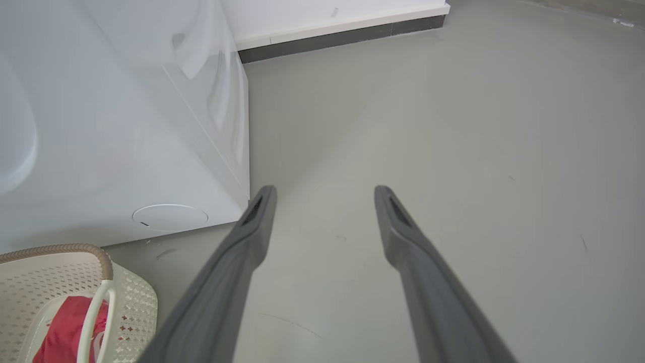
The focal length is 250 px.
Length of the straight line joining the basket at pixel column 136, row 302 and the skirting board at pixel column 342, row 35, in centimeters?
85.8

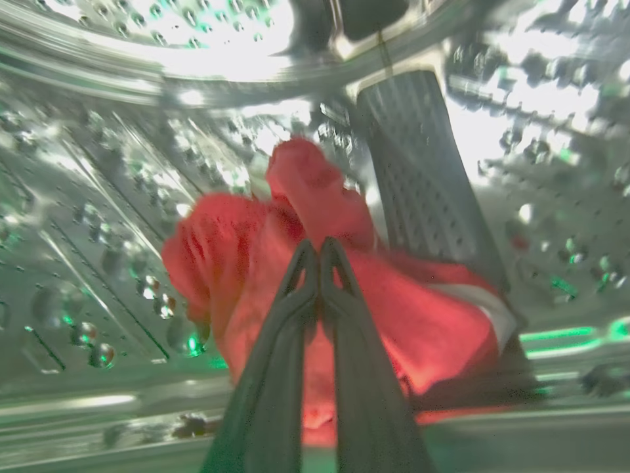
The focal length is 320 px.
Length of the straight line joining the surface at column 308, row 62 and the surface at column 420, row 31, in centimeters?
10.1

